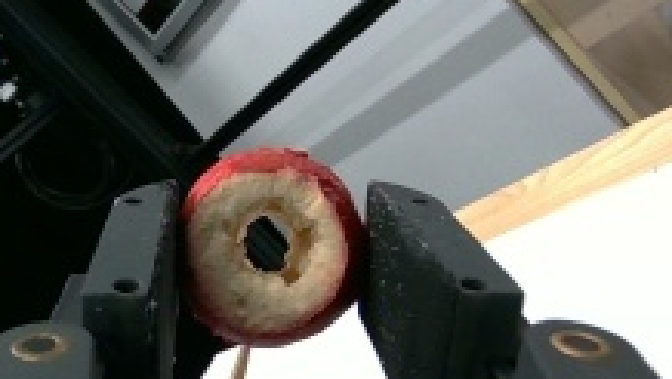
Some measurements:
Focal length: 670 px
Of the point at x=288, y=87 and the point at x=414, y=217, which one is farther from the camera?
A. the point at x=288, y=87
B. the point at x=414, y=217
A
Find how much deeper the point at x=41, y=90 is than the point at x=411, y=321 in this image.
A. 139.1 cm
B. 234.0 cm
C. 82.7 cm
A
Checking: how far is the point at x=494, y=297 from the point at x=414, y=217?
A. 3.6 cm
B. 2.2 cm
B
Distance of the point at x=53, y=288 from the lens?
A. 248.4 cm
B. 138.2 cm
B
